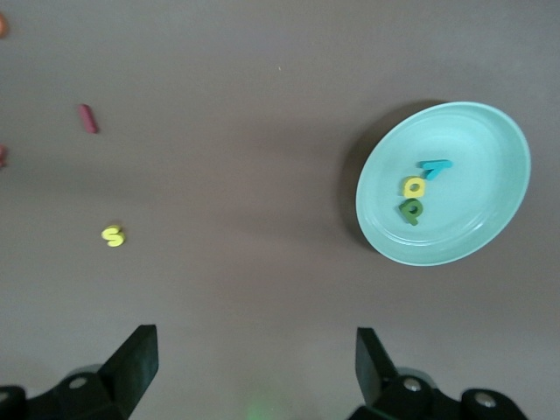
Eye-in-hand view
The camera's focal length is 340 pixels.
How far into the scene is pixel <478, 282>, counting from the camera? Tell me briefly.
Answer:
From the viewpoint of this photo, pixel <478, 282> is 47.3 centimetres away.
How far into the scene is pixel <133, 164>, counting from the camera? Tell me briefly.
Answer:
From the viewpoint of this photo, pixel <133, 164> is 37.1 centimetres away.
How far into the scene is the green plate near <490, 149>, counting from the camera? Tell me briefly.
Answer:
From the viewpoint of this photo, the green plate near <490, 149> is 38.0 centimetres away.
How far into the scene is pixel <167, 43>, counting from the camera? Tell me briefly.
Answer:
From the viewpoint of this photo, pixel <167, 43> is 32.3 centimetres away.
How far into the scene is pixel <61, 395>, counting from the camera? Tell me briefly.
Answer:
From the viewpoint of this photo, pixel <61, 395> is 10.0 centimetres away.
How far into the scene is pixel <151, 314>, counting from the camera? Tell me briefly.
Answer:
From the viewpoint of this photo, pixel <151, 314> is 46.1 centimetres away.
